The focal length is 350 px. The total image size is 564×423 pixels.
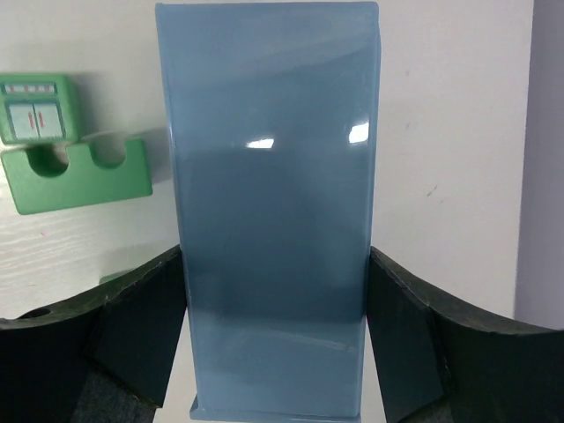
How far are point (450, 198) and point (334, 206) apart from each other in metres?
0.236

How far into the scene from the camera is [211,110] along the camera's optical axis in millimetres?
111

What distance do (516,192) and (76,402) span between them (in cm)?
40.0

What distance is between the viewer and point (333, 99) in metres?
0.109

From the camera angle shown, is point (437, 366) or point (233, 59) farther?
point (233, 59)

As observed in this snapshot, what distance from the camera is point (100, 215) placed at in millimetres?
199

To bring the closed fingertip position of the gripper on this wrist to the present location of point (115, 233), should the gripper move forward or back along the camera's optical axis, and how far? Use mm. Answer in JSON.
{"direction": "forward", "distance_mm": 55}

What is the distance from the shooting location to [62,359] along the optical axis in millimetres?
64

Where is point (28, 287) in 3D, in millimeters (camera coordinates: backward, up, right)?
(-192, -44, -147)

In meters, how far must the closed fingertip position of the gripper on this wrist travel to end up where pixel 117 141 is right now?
0.117

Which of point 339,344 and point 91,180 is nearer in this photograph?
point 339,344

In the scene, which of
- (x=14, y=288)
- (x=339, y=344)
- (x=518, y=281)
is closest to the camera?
(x=339, y=344)

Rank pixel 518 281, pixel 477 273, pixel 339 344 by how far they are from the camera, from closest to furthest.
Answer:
pixel 339 344, pixel 477 273, pixel 518 281

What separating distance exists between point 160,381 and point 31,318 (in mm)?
55

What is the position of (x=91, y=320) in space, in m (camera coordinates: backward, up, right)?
(-0.074, -0.024, -0.043)

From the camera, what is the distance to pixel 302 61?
0.106 m

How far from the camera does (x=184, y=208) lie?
0.401 ft

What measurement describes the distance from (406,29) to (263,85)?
0.652 feet

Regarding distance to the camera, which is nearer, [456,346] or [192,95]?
[456,346]

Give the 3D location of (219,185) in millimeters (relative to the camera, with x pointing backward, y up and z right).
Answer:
(-119, 8, -24)

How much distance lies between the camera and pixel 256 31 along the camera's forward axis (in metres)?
0.104

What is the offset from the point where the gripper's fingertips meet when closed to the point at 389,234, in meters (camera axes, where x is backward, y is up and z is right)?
(-0.144, -0.003, 0.090)

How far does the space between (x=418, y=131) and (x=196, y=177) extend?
0.718 ft

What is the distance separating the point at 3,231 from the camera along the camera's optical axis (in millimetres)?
181

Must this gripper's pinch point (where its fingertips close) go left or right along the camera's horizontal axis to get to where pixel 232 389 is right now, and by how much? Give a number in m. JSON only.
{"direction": "left", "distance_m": 0.018}

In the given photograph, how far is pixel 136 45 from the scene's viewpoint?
187mm
